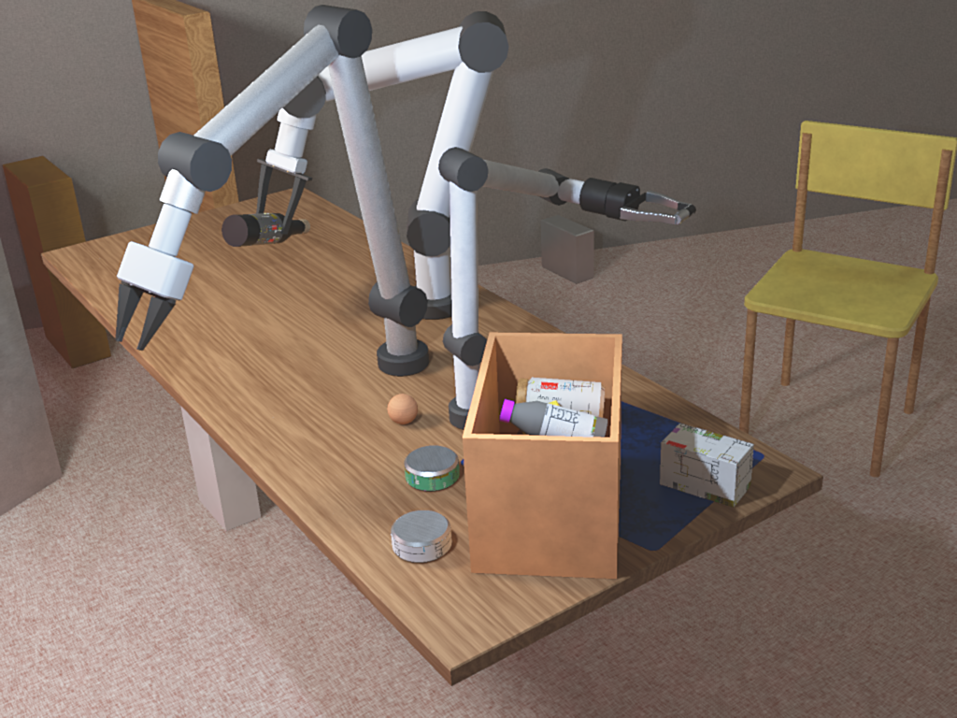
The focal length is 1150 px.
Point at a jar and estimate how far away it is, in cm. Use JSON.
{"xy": [564, 394], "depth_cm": 168.4}
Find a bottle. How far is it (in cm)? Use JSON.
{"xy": [551, 420], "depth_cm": 154.3}
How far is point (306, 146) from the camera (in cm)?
422.5
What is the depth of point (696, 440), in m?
1.72
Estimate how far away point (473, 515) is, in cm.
154.9
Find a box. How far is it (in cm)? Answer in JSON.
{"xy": [706, 465], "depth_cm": 169.5}
